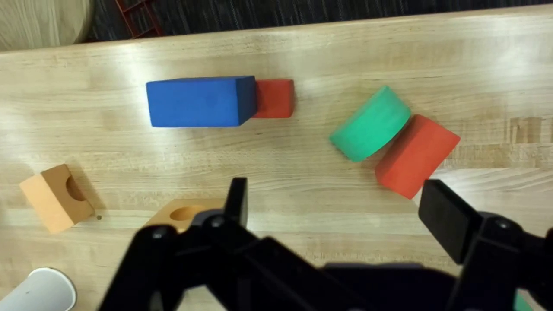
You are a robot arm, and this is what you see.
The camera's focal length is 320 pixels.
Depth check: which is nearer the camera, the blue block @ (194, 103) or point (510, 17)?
blue block @ (194, 103)
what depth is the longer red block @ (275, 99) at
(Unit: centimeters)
31.1
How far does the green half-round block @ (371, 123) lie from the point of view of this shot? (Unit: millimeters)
299
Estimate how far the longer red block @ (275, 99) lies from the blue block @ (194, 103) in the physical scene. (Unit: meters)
0.092
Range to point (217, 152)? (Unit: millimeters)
376
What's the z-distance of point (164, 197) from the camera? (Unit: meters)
0.402
